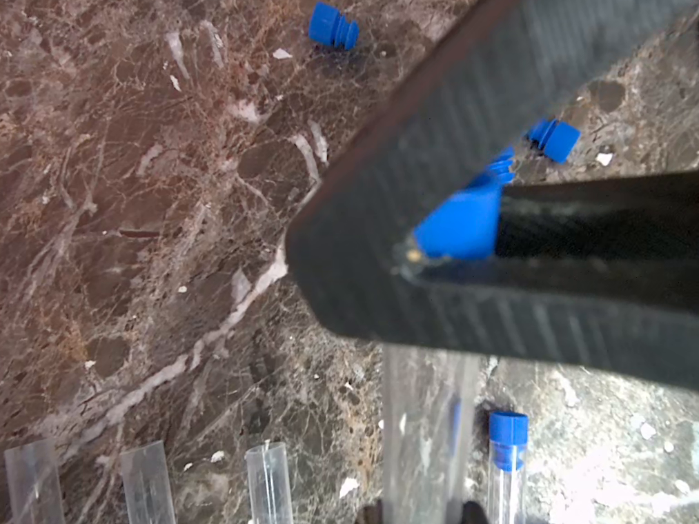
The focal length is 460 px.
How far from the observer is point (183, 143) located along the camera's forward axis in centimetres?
21.5

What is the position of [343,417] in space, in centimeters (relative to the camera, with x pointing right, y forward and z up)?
(-0.1, 19.3, -6.0)

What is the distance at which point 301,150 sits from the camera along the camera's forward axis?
210 millimetres

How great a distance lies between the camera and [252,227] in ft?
0.681

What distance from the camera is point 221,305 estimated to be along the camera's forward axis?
20.4 cm

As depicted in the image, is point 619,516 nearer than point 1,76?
Yes

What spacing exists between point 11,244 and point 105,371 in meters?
0.065

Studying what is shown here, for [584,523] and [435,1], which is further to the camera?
[435,1]

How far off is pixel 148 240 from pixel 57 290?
4.1cm

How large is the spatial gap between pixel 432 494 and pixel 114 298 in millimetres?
171

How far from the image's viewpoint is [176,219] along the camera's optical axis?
211 mm

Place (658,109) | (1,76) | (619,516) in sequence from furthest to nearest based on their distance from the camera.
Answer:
(1,76) → (658,109) → (619,516)

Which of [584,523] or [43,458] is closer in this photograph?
[584,523]

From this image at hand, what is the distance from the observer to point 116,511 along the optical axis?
7.73 inches

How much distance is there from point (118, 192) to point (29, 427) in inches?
3.76

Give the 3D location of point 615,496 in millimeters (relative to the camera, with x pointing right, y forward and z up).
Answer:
(110, 178, -91)

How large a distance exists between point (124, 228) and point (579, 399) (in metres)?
0.205

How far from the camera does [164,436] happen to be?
20.0 cm

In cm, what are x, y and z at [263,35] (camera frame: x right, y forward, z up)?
(-3.7, 21.9, 9.7)

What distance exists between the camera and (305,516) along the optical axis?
190 millimetres

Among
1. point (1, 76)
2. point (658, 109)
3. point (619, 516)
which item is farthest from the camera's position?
point (1, 76)

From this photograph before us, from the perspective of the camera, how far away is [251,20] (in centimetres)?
22.0

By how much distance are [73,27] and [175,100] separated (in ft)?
0.186
